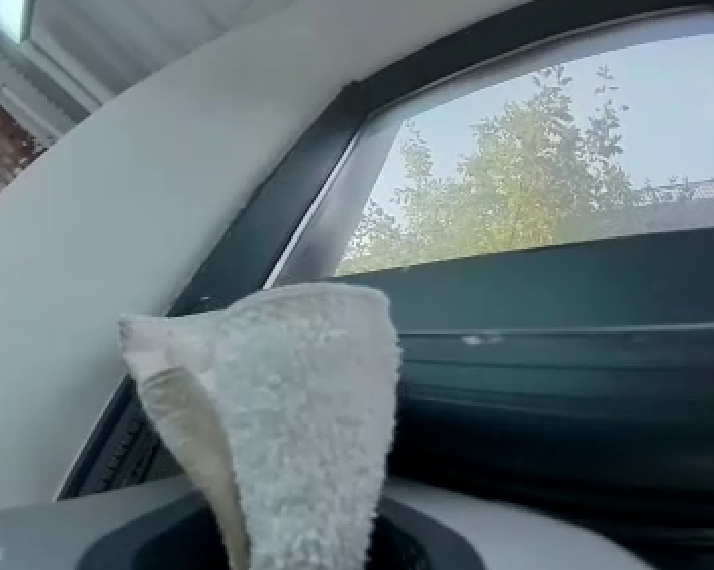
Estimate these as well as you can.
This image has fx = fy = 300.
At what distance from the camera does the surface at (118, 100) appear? I'd say 35.7 centimeters.
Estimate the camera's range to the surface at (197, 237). It's 40.8 centimeters away.
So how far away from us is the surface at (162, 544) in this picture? Looks like 4.5 centimeters.
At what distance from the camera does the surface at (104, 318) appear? Around 29.2 centimeters.
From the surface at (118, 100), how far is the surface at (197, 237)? They're about 26.8 centimeters apart.
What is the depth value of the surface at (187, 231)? I'd estimate 39.8 centimeters.
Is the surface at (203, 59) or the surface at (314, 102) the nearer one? The surface at (203, 59) is in front.
